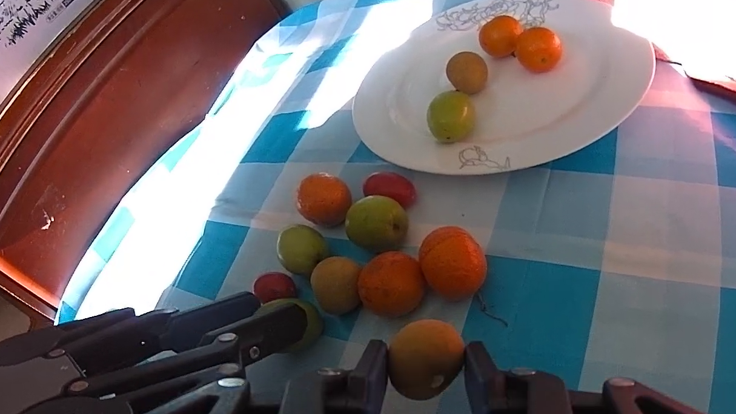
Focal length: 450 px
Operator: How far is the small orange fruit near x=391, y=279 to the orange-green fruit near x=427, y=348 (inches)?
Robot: roughly 2.8in
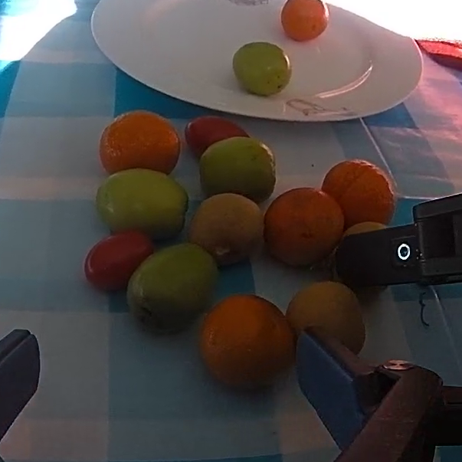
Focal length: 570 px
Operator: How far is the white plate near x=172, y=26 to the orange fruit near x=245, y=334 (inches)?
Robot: roughly 9.1in
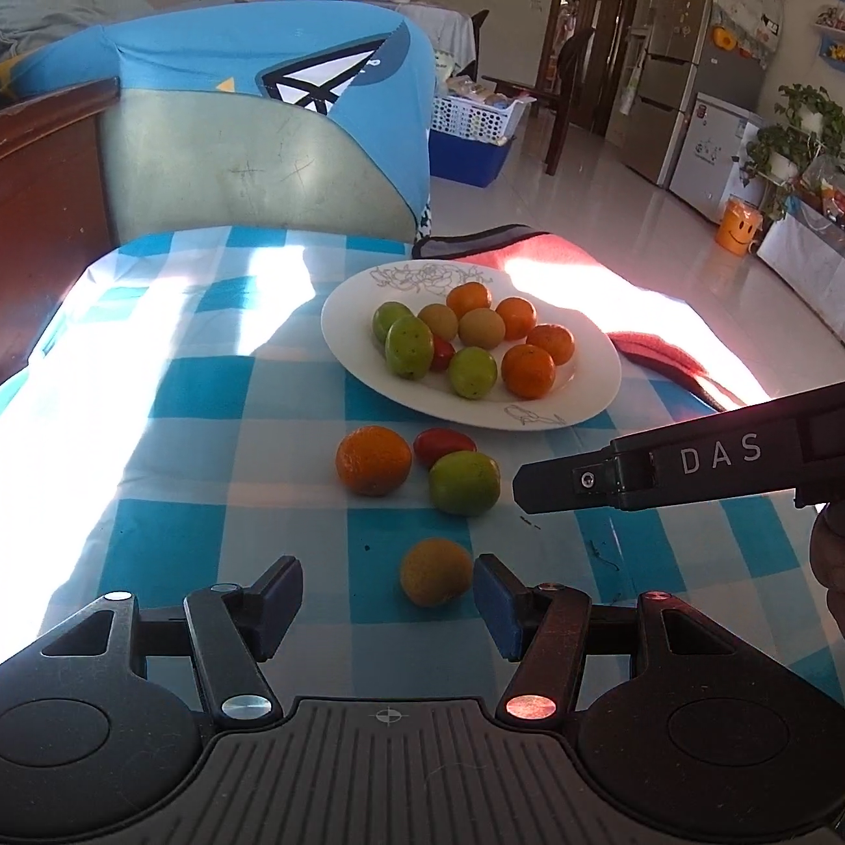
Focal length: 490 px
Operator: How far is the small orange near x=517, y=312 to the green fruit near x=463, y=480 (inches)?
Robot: roughly 6.1in
